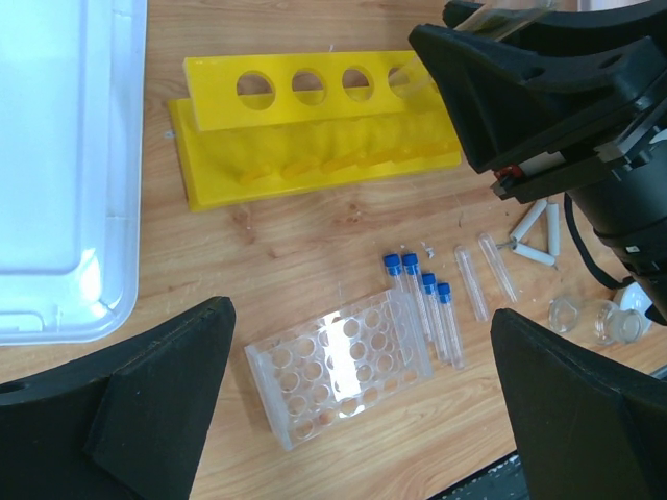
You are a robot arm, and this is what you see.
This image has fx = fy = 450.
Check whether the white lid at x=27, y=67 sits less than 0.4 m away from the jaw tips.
yep
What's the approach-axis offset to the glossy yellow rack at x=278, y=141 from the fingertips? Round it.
0.19 m or so.
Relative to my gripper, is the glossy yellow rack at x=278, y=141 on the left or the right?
The glossy yellow rack at x=278, y=141? left.
